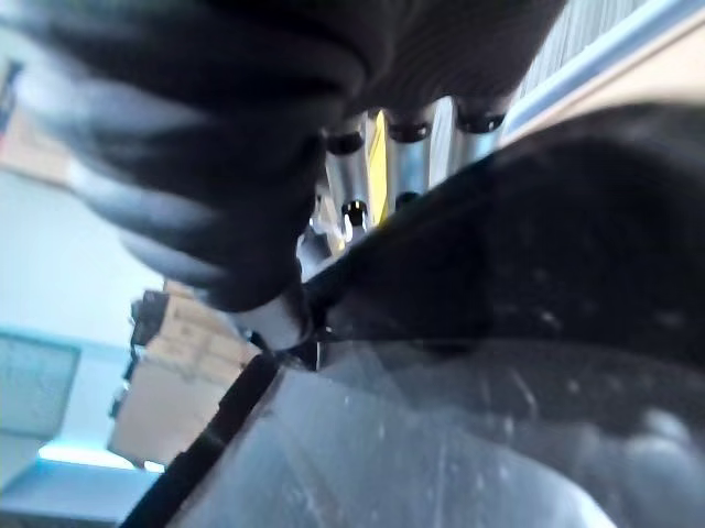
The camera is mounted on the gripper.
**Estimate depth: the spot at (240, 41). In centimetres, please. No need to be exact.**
~5 cm

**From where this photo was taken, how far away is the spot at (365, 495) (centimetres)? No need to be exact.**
~9 cm

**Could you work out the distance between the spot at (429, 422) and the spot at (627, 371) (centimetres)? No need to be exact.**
~5 cm

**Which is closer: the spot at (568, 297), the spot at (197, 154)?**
the spot at (197, 154)

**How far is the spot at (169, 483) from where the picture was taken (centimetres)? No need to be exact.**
~13 cm

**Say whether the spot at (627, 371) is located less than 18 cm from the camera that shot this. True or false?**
true

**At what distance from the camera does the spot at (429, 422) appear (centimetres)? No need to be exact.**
~9 cm

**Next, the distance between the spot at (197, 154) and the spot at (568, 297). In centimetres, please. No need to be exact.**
~9 cm

